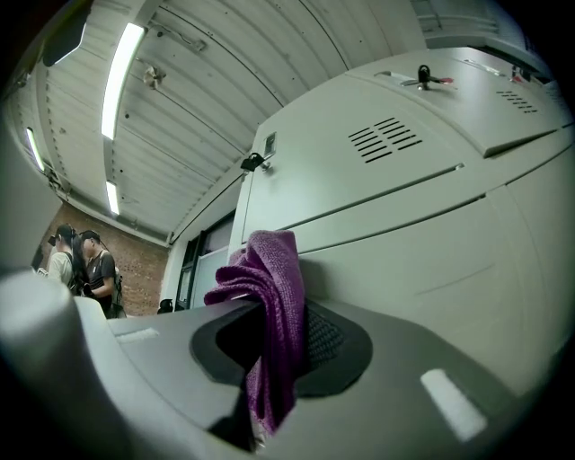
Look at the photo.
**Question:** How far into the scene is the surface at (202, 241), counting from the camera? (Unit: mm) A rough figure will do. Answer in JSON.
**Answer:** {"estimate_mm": 2635}

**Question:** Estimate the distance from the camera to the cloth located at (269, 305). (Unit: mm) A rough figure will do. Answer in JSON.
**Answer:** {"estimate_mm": 80}

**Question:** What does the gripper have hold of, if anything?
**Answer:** It appears to be holding a purple cloth.

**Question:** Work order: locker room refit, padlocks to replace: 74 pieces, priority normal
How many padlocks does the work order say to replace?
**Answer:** 74 pieces

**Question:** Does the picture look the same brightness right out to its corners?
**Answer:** No, the corners are dark

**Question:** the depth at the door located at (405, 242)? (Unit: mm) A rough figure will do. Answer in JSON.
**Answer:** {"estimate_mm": 78}

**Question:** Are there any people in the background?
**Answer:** Yes, on the left

